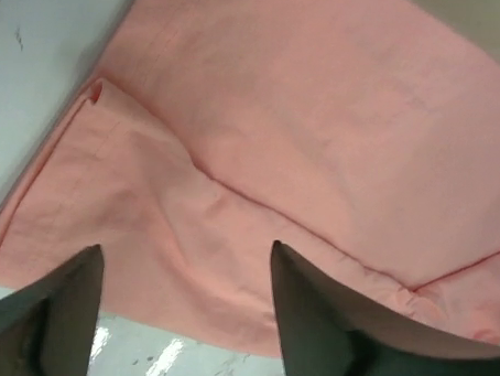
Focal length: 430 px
Q: How far does the wrinkled pink cloth at (258, 108) sit to either side of the jaws?
(a) right: 4.1 centimetres (b) left: 4.1 centimetres
A: a
Q: Along the approach vector, what's the offset from the TCP to the wrinkled pink cloth at (258, 108)?
(a) 18.7 centimetres (b) 11.5 centimetres
A: b
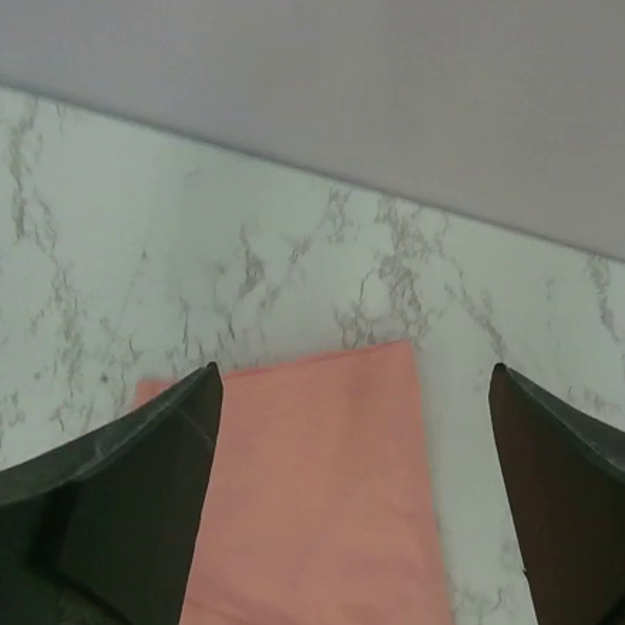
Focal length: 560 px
Q: How far does the wrinkled pink cloth at (318, 550) sit to either side of the jaws?
(a) left: 2.4 centimetres (b) right: 2.4 centimetres
A: a
Q: Along the approach vector, what's the offset from the TCP to the wrinkled pink cloth at (318, 550) (centimeters)?
A: 2.3 centimetres
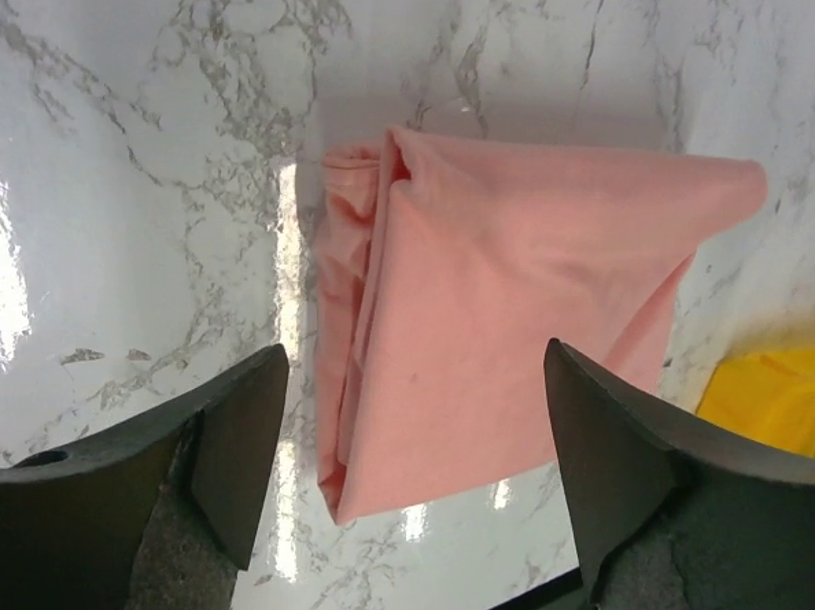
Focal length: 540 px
Q: How far does the wrinkled pink cloth at (468, 252) sit to either side of the jaws?
(a) right: 2.2 centimetres (b) left: 2.2 centimetres
A: a
Q: Along the approach vector, what's the offset from the TCP to the wrinkled pink cloth at (468, 252)?
(a) 3.3 centimetres (b) 7.1 centimetres (c) 15.5 centimetres
A: b
